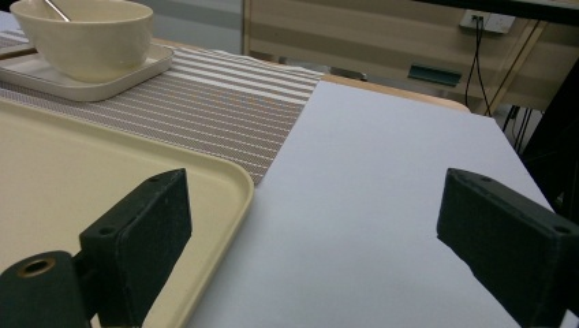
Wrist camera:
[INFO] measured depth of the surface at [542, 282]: 6 cm
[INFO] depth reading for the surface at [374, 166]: 25 cm
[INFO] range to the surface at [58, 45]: 27 cm
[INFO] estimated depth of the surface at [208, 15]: 141 cm
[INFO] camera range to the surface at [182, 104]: 30 cm
